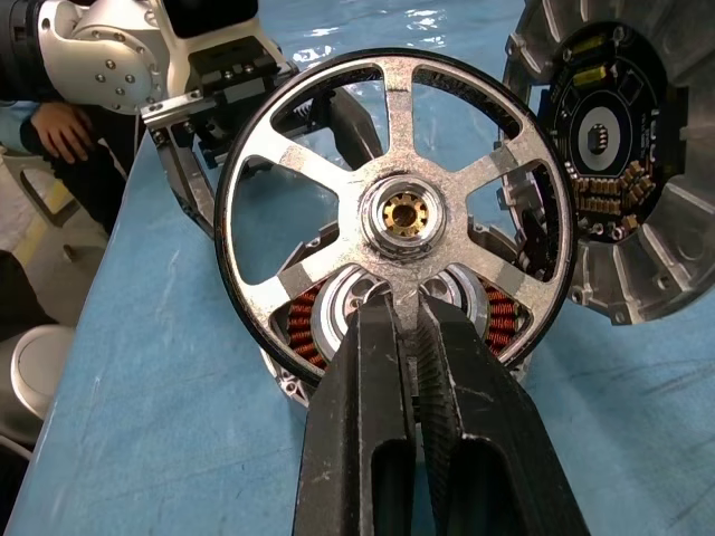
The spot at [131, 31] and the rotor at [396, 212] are 23cm apart.
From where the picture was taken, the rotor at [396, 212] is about 9cm away.
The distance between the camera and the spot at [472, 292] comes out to 10cm.
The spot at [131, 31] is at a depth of 24cm.
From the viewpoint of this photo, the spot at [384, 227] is 10cm away.
